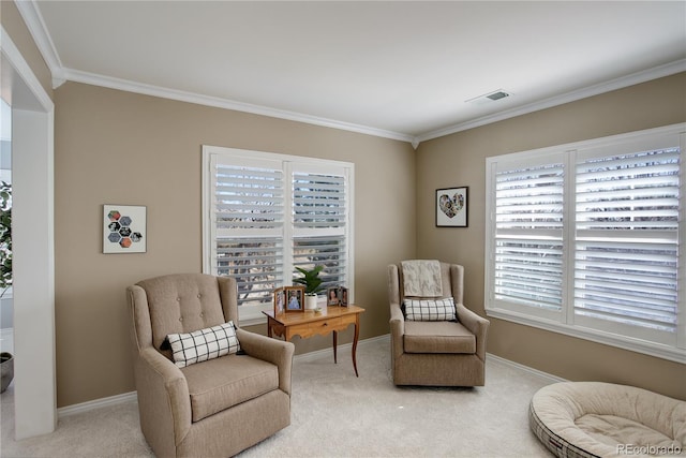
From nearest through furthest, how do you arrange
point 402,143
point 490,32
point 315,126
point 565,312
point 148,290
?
point 490,32, point 148,290, point 565,312, point 315,126, point 402,143

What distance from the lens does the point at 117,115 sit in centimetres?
292

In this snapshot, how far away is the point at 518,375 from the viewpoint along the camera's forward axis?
344cm

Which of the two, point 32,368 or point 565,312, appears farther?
point 565,312

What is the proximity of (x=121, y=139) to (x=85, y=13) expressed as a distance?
3.61 feet

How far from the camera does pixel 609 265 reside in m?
2.96

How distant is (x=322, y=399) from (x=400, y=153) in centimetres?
300

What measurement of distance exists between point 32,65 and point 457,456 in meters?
3.42

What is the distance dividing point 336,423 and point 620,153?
300 centimetres

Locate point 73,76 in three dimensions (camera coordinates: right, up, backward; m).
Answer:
(-2.01, 1.14, -2.74)

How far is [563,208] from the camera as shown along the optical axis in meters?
3.25

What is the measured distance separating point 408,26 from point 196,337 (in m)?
2.41

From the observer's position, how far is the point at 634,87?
283 centimetres

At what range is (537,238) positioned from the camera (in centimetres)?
343

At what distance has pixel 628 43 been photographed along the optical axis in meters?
2.31

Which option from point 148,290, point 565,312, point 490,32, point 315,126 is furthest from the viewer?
point 315,126

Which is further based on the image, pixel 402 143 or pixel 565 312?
pixel 402 143

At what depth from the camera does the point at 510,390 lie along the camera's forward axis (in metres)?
3.14

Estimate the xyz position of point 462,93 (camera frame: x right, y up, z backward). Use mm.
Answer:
(1046, 1182, -3211)

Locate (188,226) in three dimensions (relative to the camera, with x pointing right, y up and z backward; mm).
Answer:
(-1364, 19, -3232)

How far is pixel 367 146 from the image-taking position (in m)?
4.34

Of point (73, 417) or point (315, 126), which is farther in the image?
point (315, 126)

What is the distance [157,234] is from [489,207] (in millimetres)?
3222
